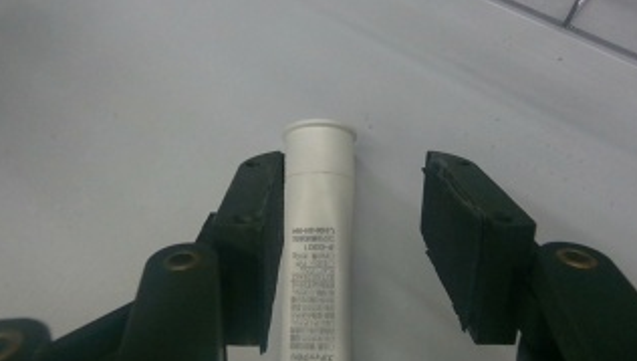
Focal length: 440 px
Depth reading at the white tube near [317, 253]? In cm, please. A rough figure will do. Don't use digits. Fourteen centimetres.
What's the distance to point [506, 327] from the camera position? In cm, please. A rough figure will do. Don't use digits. Eight centimetres.
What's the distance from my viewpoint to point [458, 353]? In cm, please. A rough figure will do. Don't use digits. Fourteen centimetres.
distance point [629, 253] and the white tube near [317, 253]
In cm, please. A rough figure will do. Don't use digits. Ten centimetres.
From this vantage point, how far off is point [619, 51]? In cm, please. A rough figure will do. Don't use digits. Sixteen centimetres.
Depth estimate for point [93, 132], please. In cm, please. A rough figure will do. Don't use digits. Nineteen centimetres.
